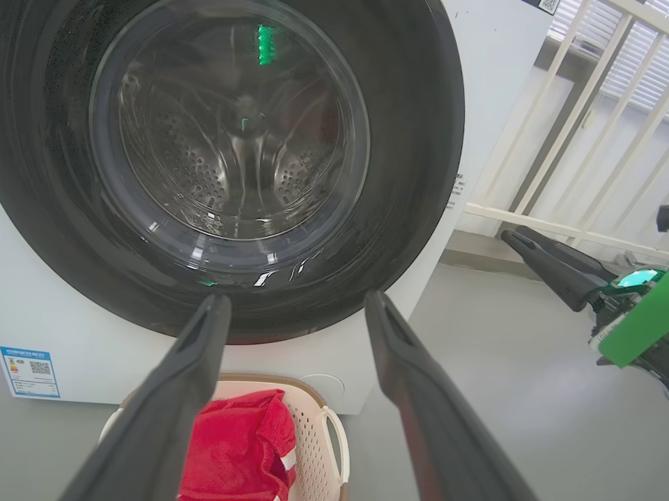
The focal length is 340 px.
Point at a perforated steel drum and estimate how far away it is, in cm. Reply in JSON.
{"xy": [190, 173], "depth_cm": 41.7}
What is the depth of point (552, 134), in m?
1.396
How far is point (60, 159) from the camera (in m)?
0.334
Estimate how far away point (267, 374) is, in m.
0.533
